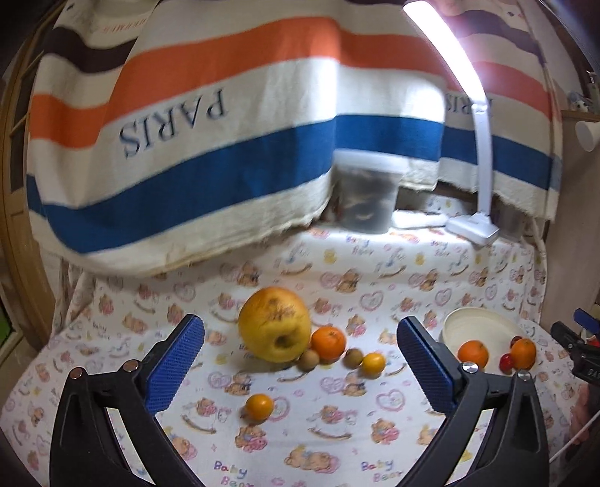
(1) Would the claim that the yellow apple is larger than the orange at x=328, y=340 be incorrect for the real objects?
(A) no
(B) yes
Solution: (A)
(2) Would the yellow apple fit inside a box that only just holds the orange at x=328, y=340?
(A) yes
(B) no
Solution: (B)
